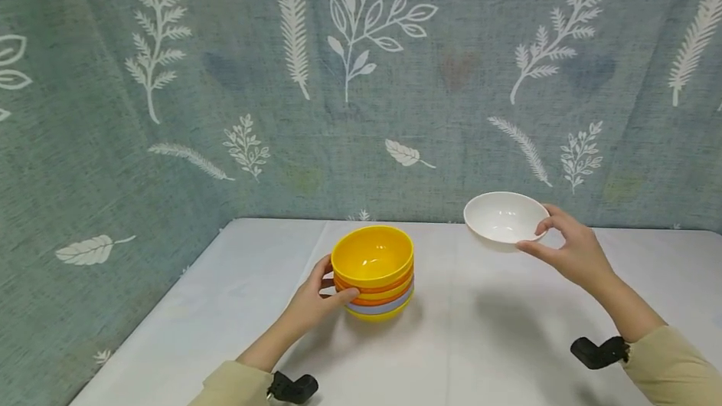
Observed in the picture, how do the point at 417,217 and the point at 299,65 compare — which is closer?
the point at 299,65

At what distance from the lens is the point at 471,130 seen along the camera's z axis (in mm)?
648

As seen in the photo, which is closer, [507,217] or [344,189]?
[507,217]

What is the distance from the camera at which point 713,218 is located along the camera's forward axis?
598 millimetres

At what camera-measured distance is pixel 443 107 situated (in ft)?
2.106

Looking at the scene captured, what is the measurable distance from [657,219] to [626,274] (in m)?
0.174

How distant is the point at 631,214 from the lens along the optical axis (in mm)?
647

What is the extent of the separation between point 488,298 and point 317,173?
0.423m

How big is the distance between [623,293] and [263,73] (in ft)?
2.155

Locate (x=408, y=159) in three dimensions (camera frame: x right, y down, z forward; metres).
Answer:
(0.093, -0.095, 0.716)

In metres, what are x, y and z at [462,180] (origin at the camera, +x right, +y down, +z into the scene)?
(0.199, -0.050, 0.708)

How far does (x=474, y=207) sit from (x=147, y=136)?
50.7cm

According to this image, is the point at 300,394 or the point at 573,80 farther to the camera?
the point at 573,80

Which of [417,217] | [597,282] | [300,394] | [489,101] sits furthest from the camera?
[417,217]

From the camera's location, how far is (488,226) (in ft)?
1.555

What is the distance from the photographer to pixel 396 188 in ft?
2.478

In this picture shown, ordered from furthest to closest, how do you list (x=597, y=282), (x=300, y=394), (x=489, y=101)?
(x=489, y=101)
(x=300, y=394)
(x=597, y=282)

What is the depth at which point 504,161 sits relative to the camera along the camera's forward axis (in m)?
0.668

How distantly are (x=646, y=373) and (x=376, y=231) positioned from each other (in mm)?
362

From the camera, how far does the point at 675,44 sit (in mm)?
494

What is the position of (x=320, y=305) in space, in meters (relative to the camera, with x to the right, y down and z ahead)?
(-0.049, 0.142, 0.481)

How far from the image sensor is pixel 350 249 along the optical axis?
0.536 metres

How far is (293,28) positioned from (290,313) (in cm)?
48.6
